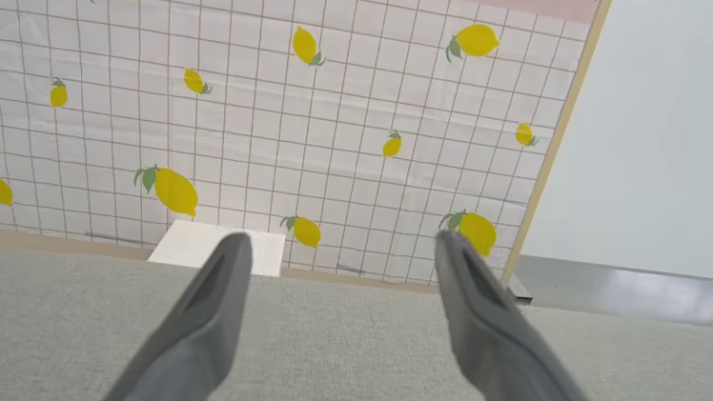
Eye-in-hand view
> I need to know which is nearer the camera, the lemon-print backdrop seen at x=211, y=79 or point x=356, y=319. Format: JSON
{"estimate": "point x=356, y=319"}
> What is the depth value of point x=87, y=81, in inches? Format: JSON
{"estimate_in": 29.2}
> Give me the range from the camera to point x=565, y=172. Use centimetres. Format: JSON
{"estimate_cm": 105.5}
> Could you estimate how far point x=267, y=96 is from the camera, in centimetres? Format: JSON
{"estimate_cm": 77.6}
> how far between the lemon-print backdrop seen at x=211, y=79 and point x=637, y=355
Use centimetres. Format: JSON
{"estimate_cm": 67.5}
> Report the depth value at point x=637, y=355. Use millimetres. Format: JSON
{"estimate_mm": 380}
